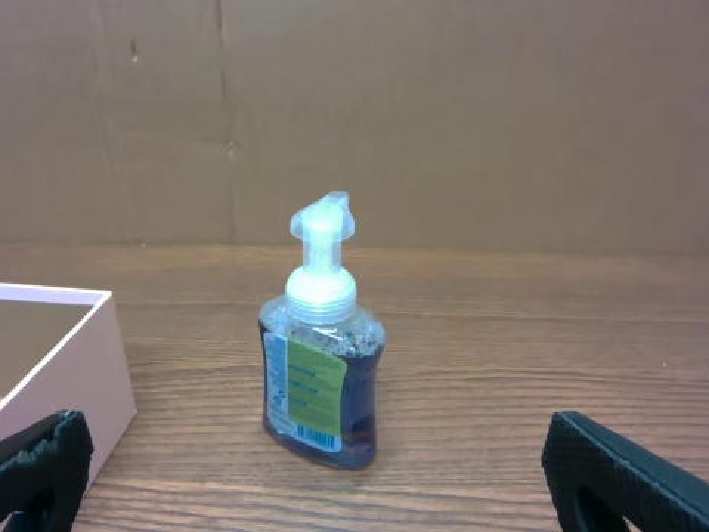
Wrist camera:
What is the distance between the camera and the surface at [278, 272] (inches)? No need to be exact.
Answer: Roughly 22 in from the viewpoint.
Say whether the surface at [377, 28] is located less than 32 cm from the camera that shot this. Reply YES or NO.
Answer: NO
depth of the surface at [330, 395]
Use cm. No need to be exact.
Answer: Maybe 29 cm.
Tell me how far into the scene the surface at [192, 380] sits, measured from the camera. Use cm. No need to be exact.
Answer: The depth is 38 cm.
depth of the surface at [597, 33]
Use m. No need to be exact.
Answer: 0.54 m, roughly.
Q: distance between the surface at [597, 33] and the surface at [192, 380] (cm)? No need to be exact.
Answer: Straight line: 55 cm.
